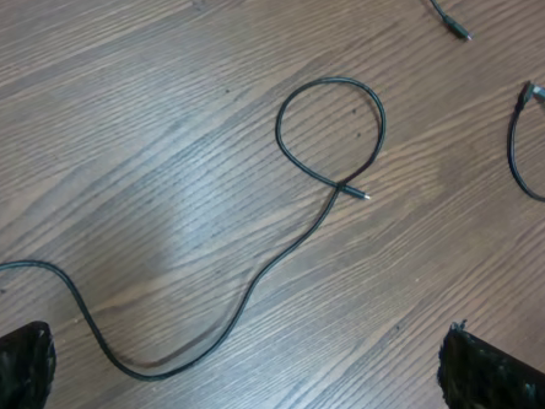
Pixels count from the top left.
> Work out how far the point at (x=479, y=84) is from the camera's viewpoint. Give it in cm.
47.5 cm
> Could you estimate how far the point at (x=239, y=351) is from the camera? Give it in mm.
386 mm
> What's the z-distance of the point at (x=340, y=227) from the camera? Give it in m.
0.420 m
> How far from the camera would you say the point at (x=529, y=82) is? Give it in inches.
19.4 in
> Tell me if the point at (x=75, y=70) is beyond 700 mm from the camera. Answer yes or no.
No
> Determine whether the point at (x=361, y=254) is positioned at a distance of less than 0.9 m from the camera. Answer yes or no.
Yes
